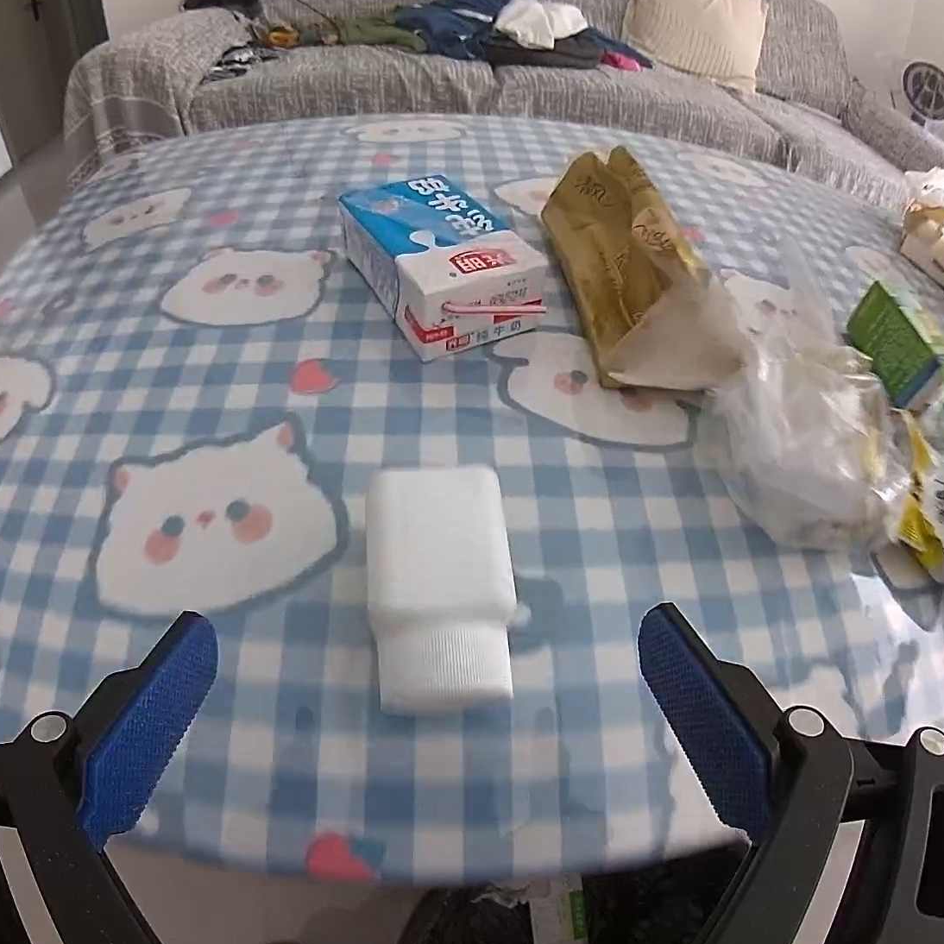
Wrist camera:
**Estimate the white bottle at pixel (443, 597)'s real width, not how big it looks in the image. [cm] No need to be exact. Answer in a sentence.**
Edge to edge, the white bottle at pixel (443, 597) spans 4 cm.

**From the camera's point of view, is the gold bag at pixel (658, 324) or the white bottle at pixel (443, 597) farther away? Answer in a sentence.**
As for the white bottle at pixel (443, 597) and the gold bag at pixel (658, 324), the farther away is the gold bag.

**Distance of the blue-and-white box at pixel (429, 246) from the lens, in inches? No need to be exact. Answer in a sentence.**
Measured from the camera, the blue-and-white box at pixel (429, 246) is 9 in away.

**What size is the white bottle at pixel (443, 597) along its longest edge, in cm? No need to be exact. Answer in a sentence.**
Along its longest axis, the white bottle at pixel (443, 597) measures 7 cm.

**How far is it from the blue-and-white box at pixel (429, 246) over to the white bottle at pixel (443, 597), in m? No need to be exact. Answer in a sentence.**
The actual distance between the blue-and-white box at pixel (429, 246) and the white bottle at pixel (443, 597) is close to 0.17 m.

